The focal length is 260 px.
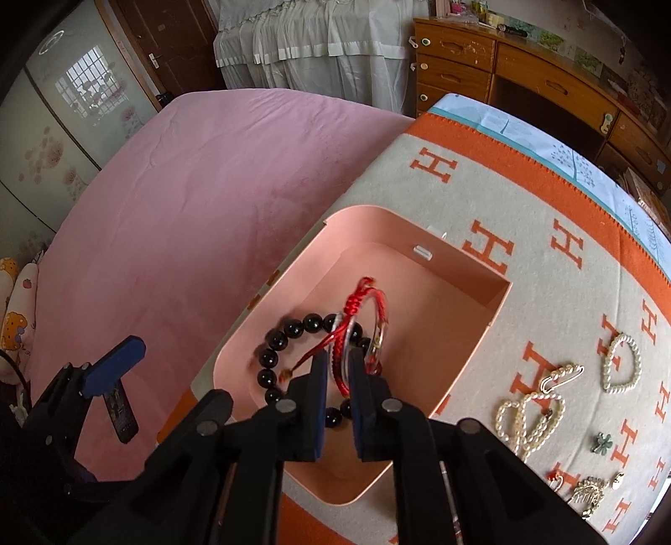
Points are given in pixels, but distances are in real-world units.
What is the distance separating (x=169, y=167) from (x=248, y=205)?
1.517 ft

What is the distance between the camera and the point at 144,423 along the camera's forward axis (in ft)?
1.062

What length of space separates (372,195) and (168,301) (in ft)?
1.313

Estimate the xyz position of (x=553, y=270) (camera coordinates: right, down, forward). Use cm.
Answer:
(20.6, -1.8, 17.8)

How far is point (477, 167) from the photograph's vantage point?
0.784 feet

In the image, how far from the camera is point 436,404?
124mm

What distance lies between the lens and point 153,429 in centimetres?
31.7

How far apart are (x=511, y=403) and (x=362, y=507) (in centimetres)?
13.5

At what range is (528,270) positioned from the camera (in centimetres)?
18.4

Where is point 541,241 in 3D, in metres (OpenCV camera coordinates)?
(0.204, -0.048, 0.192)

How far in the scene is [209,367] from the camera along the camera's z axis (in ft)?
0.679

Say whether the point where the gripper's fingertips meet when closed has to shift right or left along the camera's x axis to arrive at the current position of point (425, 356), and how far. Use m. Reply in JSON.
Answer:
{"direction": "right", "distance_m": 0.063}

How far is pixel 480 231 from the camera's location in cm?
20.8

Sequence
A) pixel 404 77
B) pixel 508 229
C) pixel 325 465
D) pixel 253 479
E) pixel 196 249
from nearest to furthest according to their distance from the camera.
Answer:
1. pixel 253 479
2. pixel 325 465
3. pixel 508 229
4. pixel 196 249
5. pixel 404 77

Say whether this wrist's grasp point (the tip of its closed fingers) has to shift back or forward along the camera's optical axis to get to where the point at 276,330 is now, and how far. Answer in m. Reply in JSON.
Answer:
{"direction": "forward", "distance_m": 0.066}

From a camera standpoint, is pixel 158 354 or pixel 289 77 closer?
pixel 158 354

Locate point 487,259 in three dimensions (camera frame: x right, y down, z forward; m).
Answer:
(0.133, -0.026, 0.196)

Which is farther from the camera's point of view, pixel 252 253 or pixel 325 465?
pixel 252 253

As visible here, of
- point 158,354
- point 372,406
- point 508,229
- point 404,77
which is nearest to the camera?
point 372,406

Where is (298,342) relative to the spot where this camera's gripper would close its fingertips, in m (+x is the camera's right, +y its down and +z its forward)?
(-0.031, 0.005, 0.066)

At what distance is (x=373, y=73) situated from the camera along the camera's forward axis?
0.825 m

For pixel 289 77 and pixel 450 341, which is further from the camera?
pixel 289 77

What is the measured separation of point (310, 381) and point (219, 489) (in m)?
0.054

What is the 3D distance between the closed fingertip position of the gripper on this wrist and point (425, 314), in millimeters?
88

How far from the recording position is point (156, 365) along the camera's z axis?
361 mm

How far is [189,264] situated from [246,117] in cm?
52.0

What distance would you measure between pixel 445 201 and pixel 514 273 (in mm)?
97
